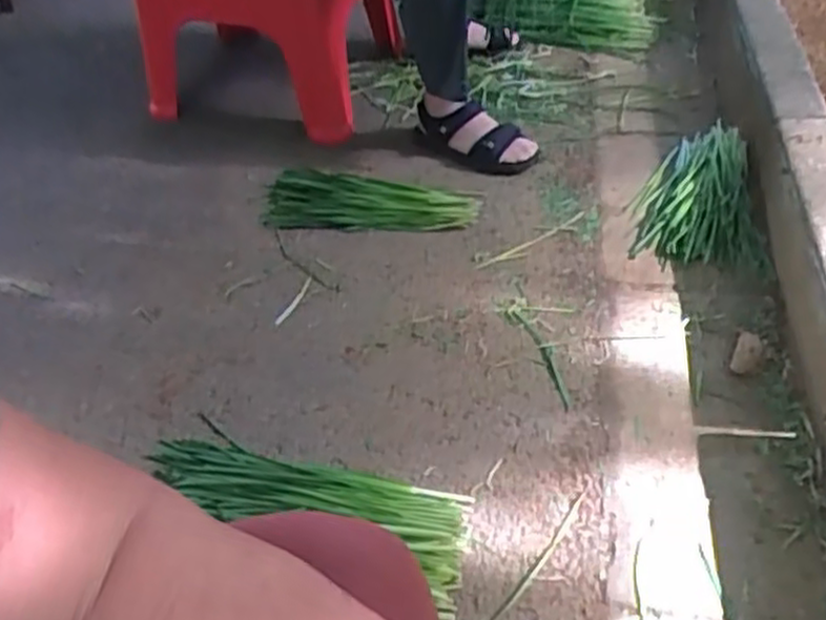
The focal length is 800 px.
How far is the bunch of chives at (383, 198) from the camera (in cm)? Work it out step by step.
Opposite edges: (267, 199), (480, 203)
Physical span: about 35.7 cm
Apparent span = sqrt((480 - 267)^2 + (203 - 199)^2) = 213 px
Depth = focal length * physical span / apparent span = 800 * 35.7 / 213 = 134.1 cm
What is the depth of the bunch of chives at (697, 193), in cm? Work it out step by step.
Opposite edges: (718, 118), (718, 264)
Physical span: about 23.3 cm
Apparent span = 264 - 118 = 146 px
Depth = focal length * physical span / apparent span = 800 * 23.3 / 146 = 127.7 cm
